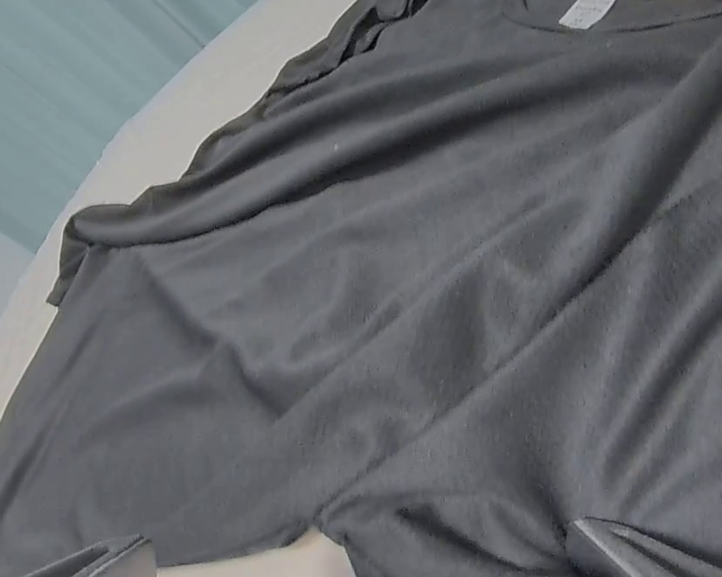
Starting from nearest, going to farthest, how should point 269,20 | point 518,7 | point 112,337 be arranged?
point 518,7
point 112,337
point 269,20

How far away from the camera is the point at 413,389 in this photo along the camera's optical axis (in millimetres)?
129

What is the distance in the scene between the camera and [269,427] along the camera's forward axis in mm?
154

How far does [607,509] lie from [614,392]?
0.087ft

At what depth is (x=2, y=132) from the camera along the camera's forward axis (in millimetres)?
1718

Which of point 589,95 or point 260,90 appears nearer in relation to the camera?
point 589,95

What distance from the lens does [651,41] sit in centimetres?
13.5

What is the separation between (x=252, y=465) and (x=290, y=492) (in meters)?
0.02

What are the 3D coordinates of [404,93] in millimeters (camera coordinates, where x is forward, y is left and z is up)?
(221, -22, 99)

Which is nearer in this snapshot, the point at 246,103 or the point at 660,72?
the point at 660,72

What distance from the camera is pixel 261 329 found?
18.8cm

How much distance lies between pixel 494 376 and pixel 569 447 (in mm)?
27

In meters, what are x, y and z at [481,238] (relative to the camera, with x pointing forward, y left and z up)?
(0.146, -0.039, 0.017)

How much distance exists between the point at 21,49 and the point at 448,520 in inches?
87.20

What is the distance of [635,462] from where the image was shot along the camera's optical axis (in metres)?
0.08

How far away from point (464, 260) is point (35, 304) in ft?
2.49

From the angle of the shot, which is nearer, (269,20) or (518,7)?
(518,7)

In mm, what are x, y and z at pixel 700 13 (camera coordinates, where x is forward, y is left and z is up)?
(134, -129, 106)

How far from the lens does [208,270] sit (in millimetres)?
257

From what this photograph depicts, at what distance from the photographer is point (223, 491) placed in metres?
0.15

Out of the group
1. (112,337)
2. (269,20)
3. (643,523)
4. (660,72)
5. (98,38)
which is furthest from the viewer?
(98,38)

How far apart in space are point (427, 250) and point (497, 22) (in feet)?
0.48

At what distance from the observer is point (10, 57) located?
146.8cm
